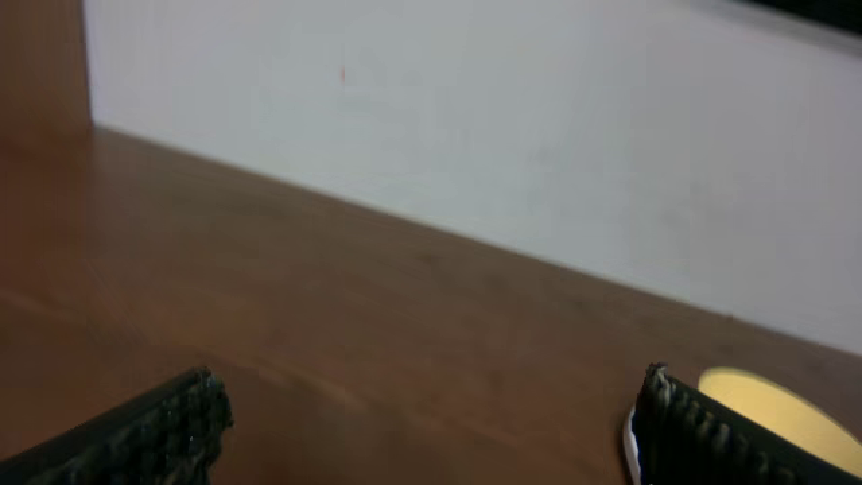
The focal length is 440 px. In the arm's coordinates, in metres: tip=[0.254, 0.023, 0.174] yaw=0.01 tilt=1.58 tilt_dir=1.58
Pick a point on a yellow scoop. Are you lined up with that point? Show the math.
Yellow scoop: pixel (737, 388)
Spot straight below the gripper: below the picture
Gap right in the picture ≈ 0.271 m
Gap up in the picture ≈ 0.181 m
Picture right, in the arm's axes = (cos(yaw), sin(yaw)) = (cos(0.01), sin(0.01)) = (1.000, 0.010)
Picture up, in the arm's axes = (-sin(yaw), cos(yaw)) = (-0.010, 1.000)
Move = gap right · picture right + gap up · picture up = 0.271 · (1.000, 0.010) + 0.181 · (-0.010, 1.000) = (0.269, 0.184) m
New position = tip + move = (0.254, 0.023) + (0.269, 0.184) = (0.523, 0.207) m
Length of the move = √(0.269² + 0.184²) = 0.326 m
Lined up (within 0.02 m)? 0.326 ≥ 0.02, so no
